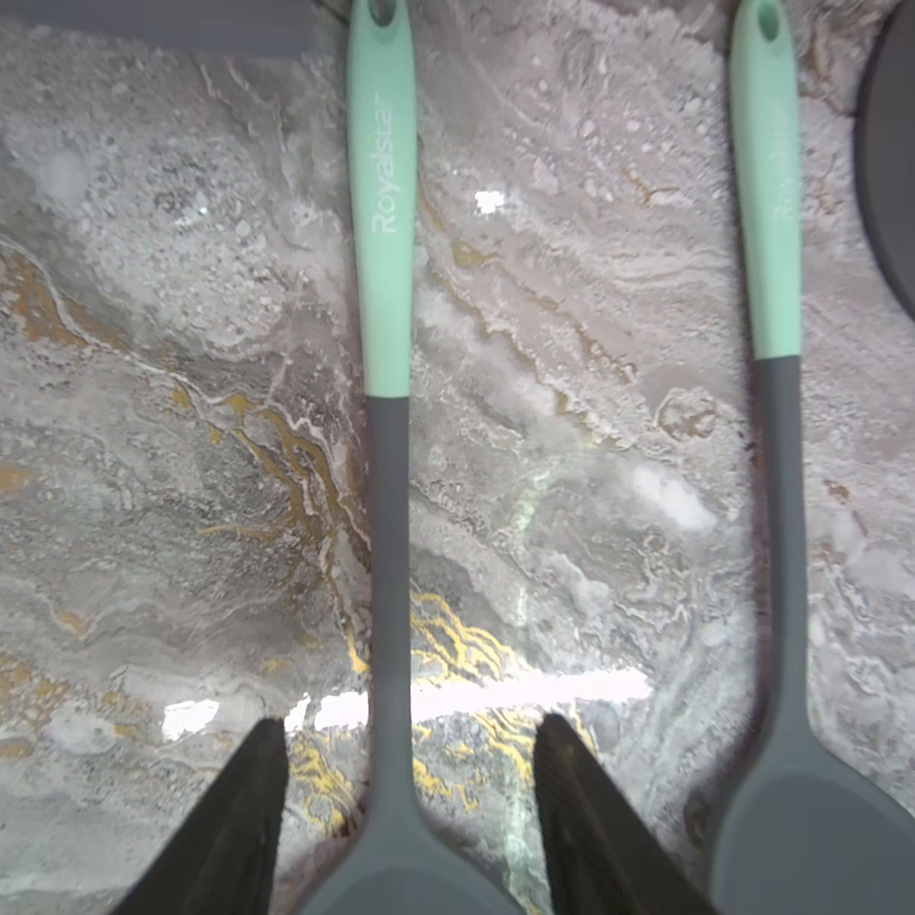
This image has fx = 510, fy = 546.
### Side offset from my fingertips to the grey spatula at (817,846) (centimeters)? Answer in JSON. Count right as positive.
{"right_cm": 13.2}

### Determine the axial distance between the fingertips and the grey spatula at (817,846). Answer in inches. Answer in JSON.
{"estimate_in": 1.2}

